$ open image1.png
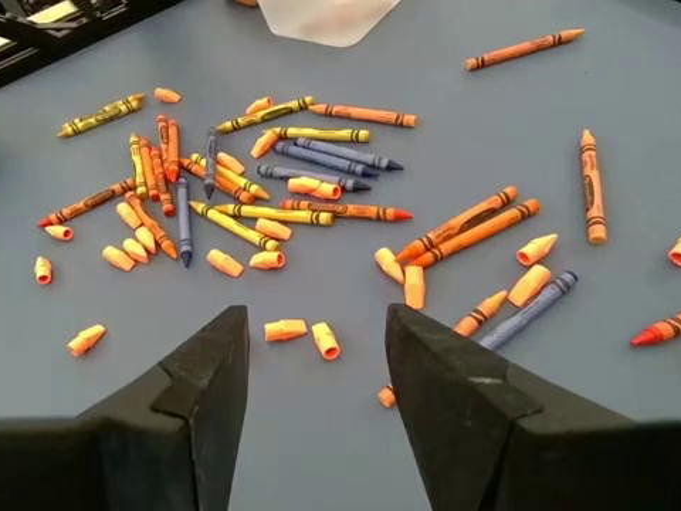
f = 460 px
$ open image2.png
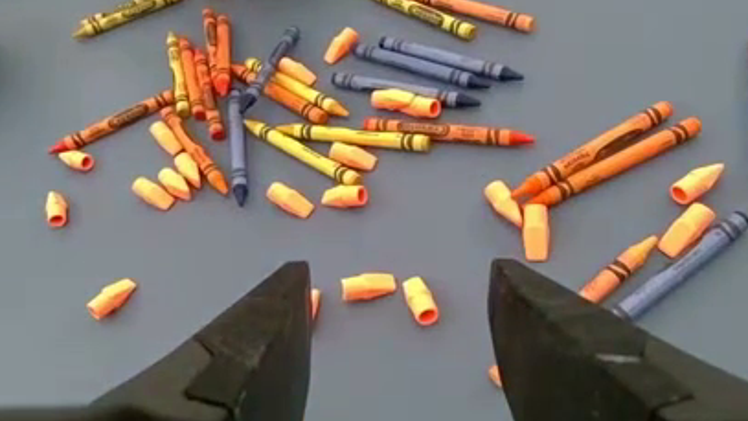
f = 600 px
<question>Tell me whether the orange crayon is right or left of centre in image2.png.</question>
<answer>Right</answer>
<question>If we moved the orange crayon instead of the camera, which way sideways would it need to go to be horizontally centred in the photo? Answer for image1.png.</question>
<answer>Left</answer>
